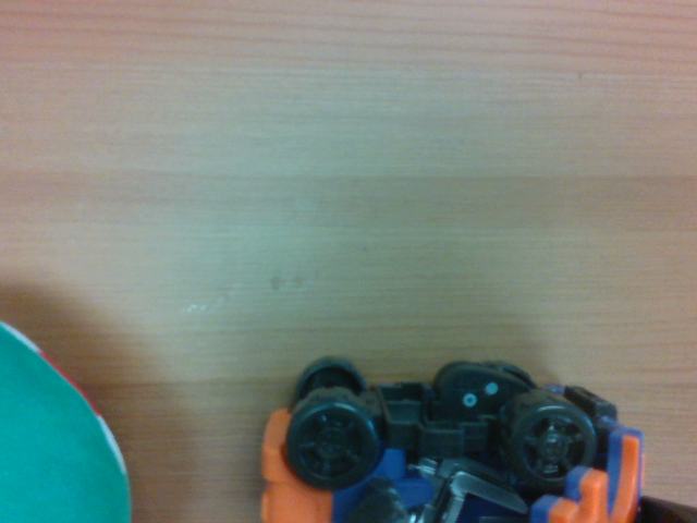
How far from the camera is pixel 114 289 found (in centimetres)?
17.2

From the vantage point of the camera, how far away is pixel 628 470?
134 mm

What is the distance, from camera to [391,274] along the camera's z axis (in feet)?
0.579

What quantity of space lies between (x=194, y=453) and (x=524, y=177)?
0.378ft

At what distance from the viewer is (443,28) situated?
0.593 feet

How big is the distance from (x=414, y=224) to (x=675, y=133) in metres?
0.078

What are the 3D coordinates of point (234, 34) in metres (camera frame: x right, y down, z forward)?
(-0.031, -0.059, 0.176)

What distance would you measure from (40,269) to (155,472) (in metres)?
0.060

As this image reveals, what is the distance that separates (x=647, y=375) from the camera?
181 mm

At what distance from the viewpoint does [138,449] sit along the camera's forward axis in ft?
0.567

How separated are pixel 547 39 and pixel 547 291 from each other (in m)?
0.069

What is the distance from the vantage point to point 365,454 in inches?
5.27

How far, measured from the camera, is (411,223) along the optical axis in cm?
17.7

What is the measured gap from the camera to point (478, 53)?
7.14 inches

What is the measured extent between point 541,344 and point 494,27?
0.087m

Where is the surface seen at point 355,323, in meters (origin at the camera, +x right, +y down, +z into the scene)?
(0.002, 0.018, 0.176)

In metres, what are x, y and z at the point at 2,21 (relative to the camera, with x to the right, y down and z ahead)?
(-0.090, -0.061, 0.172)

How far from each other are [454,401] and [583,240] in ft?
0.206
